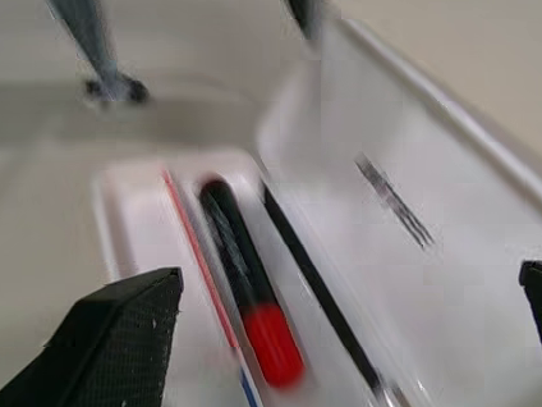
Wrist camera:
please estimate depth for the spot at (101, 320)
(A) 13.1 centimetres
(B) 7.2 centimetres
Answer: B
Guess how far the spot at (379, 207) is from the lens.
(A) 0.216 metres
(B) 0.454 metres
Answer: A
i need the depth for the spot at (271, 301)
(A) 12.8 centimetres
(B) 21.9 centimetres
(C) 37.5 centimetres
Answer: B
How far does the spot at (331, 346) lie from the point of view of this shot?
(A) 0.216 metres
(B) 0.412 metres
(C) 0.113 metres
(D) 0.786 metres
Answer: A
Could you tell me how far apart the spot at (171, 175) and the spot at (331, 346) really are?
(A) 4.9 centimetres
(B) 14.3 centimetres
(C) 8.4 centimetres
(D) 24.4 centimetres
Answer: B
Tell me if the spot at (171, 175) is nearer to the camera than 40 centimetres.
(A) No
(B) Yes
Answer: B
